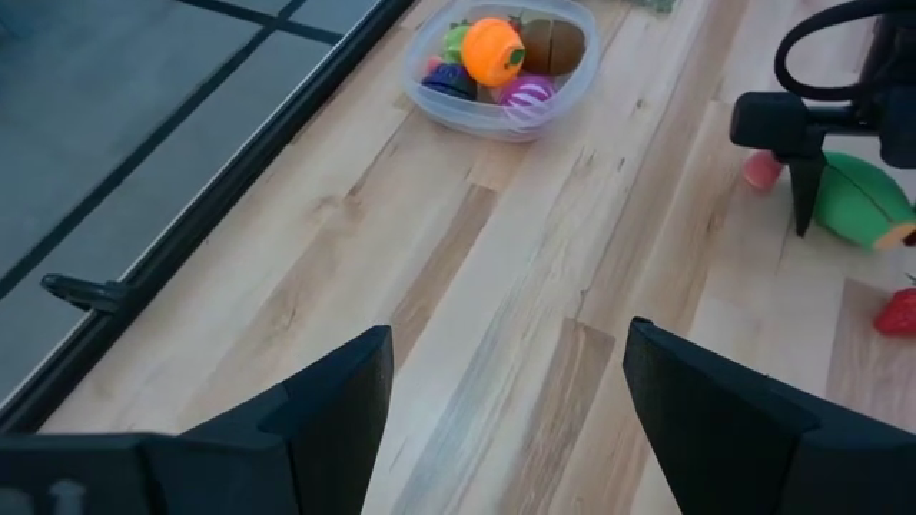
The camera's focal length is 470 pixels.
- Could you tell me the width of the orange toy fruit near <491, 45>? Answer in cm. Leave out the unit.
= 5.5
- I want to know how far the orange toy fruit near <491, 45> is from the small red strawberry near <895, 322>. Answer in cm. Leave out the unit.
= 35.7
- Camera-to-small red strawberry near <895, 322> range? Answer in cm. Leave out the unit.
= 30.5
